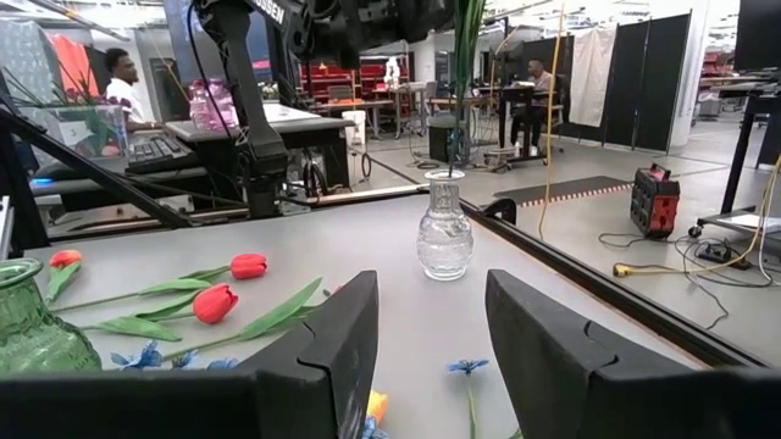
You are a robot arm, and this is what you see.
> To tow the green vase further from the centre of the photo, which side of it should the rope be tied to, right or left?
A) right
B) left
B
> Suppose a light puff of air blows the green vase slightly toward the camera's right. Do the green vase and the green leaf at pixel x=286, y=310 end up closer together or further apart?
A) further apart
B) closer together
B
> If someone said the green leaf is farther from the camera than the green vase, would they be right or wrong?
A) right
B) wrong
A
